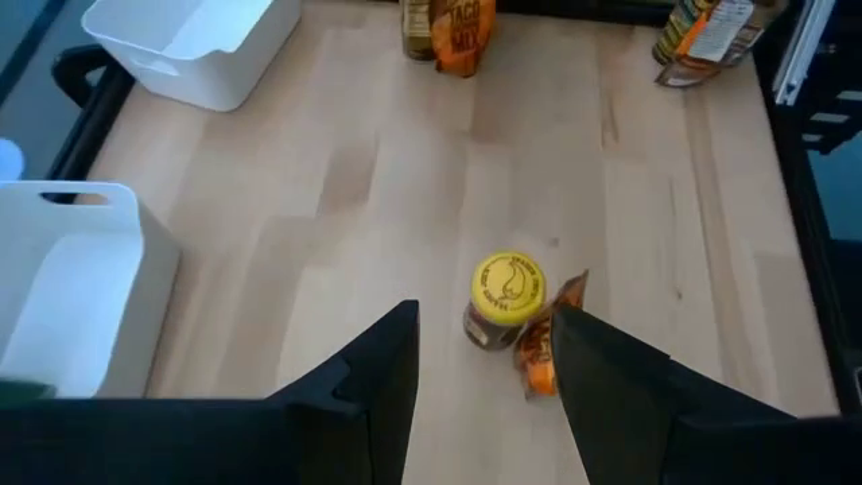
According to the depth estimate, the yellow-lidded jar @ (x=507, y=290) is 0.28 meters from the camera.
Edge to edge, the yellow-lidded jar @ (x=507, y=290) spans 0.04 meters.
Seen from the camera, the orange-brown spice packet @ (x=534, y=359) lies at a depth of 0.32 meters.
